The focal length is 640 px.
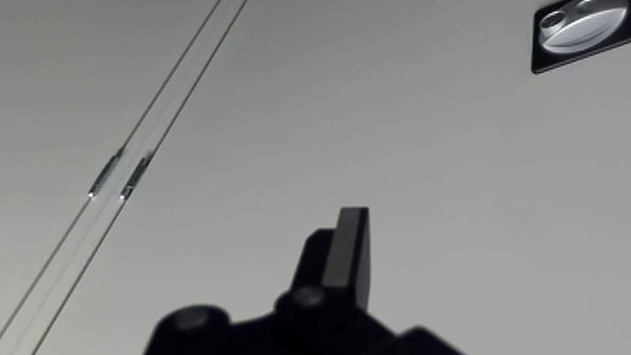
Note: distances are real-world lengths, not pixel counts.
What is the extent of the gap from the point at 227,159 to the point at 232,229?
0.366 ft

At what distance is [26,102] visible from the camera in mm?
963

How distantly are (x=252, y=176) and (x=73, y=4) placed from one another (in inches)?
21.86

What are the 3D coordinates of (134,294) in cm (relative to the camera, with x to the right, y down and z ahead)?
(-18.0, 11.9, 69.7)

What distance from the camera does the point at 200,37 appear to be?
1003 mm

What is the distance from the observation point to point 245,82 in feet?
2.982

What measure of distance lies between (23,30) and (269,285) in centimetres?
68.6

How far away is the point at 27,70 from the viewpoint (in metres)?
1.014

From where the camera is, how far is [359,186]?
700mm

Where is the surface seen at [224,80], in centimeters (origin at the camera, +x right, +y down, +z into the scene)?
(-12.3, -13.7, 92.1)

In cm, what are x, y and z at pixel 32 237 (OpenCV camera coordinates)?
(-31.2, 6.6, 78.2)

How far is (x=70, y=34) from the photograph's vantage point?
1066 mm

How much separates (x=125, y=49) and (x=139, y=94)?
119 millimetres

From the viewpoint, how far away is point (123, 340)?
26.04 inches

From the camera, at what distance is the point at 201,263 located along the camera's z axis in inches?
27.78

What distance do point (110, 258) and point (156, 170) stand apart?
13.1cm

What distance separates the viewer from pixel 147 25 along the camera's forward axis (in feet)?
3.445

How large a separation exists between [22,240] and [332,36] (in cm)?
47.3
